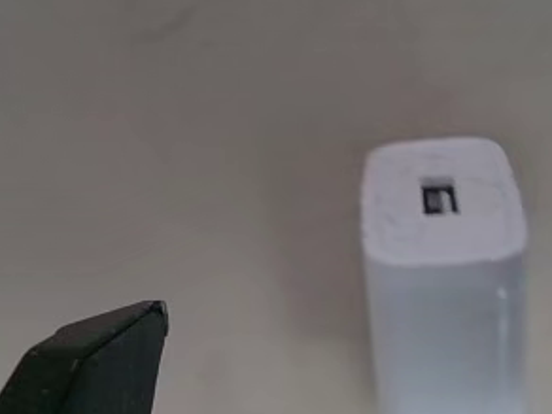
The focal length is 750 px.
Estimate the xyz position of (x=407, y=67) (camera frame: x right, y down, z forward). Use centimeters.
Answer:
(1.9, -2.0, 10.8)

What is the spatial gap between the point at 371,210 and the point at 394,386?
28 millimetres

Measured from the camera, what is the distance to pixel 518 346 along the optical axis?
4.15 inches

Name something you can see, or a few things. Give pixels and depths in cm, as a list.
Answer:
- white charger (443, 312): 10.2 cm

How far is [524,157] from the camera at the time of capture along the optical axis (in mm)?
113

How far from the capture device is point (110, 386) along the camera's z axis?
0.08 metres

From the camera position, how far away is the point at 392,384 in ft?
0.37

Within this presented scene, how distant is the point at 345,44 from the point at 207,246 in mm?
41

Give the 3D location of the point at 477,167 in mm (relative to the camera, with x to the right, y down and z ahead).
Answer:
(29, -6, 107)

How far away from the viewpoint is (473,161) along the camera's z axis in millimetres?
108

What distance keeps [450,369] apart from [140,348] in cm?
4.5

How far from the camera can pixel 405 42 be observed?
0.350ft

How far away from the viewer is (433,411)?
11.1 cm

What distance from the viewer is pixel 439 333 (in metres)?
0.10

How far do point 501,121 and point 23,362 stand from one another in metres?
0.07
